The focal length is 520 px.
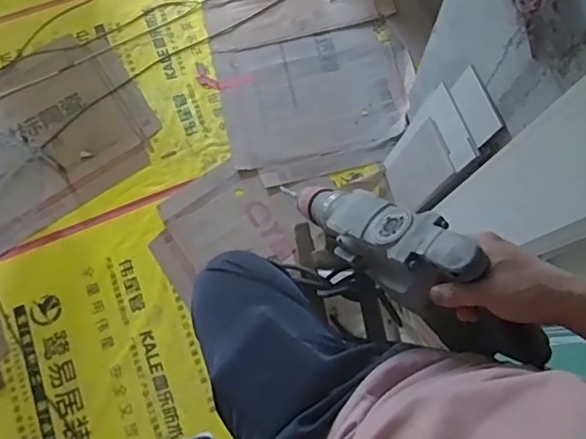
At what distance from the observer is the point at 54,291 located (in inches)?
87.54

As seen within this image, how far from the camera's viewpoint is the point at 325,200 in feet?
2.31

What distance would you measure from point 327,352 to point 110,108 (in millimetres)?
2061

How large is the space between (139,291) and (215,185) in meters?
0.52

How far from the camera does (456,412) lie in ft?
1.26

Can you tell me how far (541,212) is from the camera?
1317 millimetres

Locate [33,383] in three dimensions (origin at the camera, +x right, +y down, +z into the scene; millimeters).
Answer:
(-961, 599, 2150)

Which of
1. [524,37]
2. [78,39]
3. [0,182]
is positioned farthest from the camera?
[78,39]

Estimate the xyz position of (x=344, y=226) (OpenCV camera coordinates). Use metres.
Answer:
(0.063, 0.007, 0.629)

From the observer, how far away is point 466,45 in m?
1.45

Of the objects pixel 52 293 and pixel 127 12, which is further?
pixel 127 12

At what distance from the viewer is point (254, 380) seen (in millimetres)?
635

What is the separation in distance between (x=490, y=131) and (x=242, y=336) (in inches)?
44.54

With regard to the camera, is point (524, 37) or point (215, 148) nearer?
point (524, 37)

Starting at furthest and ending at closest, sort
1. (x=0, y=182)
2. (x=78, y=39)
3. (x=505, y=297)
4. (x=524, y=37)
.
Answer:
1. (x=78, y=39)
2. (x=0, y=182)
3. (x=524, y=37)
4. (x=505, y=297)

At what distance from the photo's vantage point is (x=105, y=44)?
2440 millimetres

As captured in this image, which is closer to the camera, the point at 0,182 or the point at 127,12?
the point at 0,182

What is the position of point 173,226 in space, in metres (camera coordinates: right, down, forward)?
(-0.493, 0.017, 2.265)

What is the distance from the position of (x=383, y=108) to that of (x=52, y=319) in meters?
1.61

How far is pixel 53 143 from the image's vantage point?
2369 millimetres

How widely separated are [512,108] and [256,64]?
135.9cm

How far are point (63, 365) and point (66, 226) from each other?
54.8 cm

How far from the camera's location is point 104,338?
218.0cm
